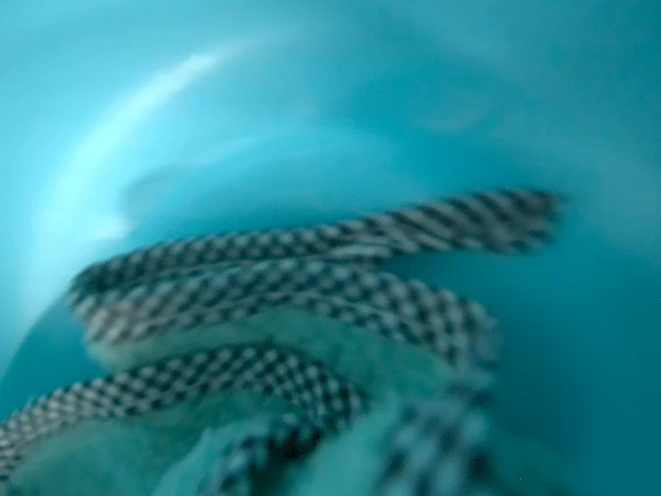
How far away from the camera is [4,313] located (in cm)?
8.9

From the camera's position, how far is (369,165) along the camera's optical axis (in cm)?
7.8

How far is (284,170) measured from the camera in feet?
0.260

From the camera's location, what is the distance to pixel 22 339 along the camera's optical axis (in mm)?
92

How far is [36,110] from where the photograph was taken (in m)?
0.071

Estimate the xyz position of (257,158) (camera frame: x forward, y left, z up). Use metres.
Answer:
(0.079, 0.015, 0.017)

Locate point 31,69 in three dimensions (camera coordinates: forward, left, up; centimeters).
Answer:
(6.7, 5.3, 2.9)

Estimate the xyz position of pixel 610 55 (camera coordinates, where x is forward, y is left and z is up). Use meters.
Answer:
(0.065, -0.043, 0.027)

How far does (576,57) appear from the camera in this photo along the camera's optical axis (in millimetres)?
66

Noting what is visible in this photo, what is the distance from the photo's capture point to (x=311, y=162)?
7.8 centimetres

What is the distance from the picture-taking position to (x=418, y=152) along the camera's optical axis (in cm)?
7.6

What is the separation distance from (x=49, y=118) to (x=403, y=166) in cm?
6.9

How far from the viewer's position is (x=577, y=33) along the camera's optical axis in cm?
6.5
